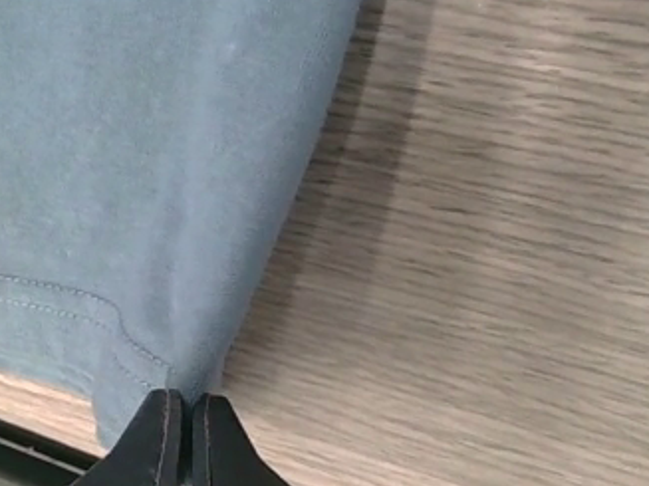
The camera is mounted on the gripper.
Q: How far is the point at x=393, y=338 from me, looking through this camera?
A: 0.16 m.
Q: Checking: how far is the point at x=380, y=151 from my camera right now?
A: 0.15 m.
Q: does the point at x=177, y=397 sit closer to the lens than the point at x=626, y=467 does
(yes/no)
A: Yes.
Q: Say which is more distant from the camera: the point at x=300, y=241 or the point at x=572, y=104.
A: The point at x=300, y=241.
Q: From this vantage point, how far off is the point at x=338, y=274?
A: 0.16 m.
Q: I'm wondering how far the point at x=393, y=338 is from the point at x=380, y=151.
A: 0.04 m.
